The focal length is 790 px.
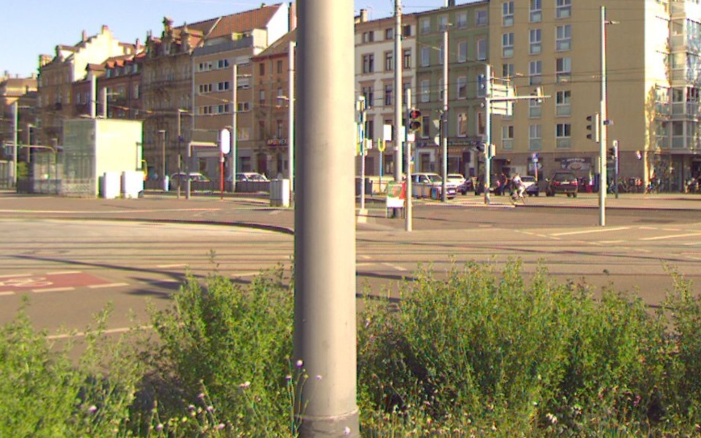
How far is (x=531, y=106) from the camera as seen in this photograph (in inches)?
2683

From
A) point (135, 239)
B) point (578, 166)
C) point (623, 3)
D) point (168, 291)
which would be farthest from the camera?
point (578, 166)

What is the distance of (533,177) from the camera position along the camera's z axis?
219ft

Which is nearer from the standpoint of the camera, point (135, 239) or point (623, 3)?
point (135, 239)

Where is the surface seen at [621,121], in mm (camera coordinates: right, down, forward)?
(21786, -7477, 61641)

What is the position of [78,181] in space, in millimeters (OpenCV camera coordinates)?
(-14813, -2102, 45661)

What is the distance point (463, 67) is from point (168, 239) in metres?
59.7

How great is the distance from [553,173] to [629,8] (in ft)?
54.2

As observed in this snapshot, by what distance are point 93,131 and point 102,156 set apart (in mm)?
1450

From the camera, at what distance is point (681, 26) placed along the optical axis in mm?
62157

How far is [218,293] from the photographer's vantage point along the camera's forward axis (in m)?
9.99

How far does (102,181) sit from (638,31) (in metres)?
41.1

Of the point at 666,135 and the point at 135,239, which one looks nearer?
the point at 135,239

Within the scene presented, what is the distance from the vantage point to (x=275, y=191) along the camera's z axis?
36543 mm

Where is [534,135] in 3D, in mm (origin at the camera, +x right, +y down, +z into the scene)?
(16219, -7095, 68262)

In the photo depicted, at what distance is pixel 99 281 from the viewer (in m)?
10.9

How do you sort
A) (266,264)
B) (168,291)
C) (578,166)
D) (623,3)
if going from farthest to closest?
1. (578,166)
2. (623,3)
3. (168,291)
4. (266,264)

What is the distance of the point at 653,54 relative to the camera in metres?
62.0

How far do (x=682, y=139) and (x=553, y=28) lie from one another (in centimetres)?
1411

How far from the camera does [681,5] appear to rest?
204 feet

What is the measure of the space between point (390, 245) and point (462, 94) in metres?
60.3

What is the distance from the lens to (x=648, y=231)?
18.6 m
